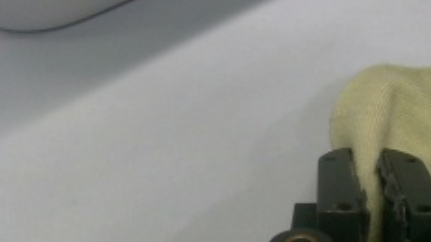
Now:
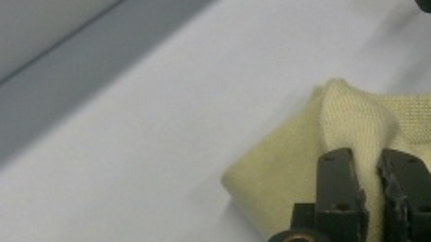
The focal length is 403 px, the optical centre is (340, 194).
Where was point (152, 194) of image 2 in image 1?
[393, 39]
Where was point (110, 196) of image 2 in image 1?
[359, 33]
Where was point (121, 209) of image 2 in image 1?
[368, 44]
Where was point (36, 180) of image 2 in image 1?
[301, 9]
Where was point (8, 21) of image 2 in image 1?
out of view
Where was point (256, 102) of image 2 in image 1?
out of view
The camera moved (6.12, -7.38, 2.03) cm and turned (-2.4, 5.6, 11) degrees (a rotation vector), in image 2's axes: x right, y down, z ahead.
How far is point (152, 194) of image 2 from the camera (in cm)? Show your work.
Match in image 1: (393, 39)
Lens distortion: small
Corrected for the turn = (393, 39) rotated by (2.4, -5.6, -11) degrees = (322, 16)
Parallax in y = 16 - 194 = -178 px
Pixels from centre = 16 - 194 = -178 px
Depth = (focal length * move down - pixels from centre * move ahead) / parallax = (403 * (-7.38) - (-178) * 2.03) / (-178) = (-2974.14 - (-361.34)) / (-178) = -2612.8 / (-178) = 14.7 cm
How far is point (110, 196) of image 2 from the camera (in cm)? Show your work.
Match in image 1: (359, 33)
Lens distortion: small
Corrected for the turn = (359, 33) rotated by (2.4, -5.6, -11) degrees = (286, 16)
Parallax in y = 16 - 196 = -180 px
Pixels from centre = 16 - 194 = -178 px
Depth = (focal length * move down - pixels from centre * move ahead) / parallax = (403 * (-7.38) - (-178) * 2.03) / (-180) = (-2974.14 - (-361.34)) / (-180) = -2612.8 / (-180) = 14.5 cm
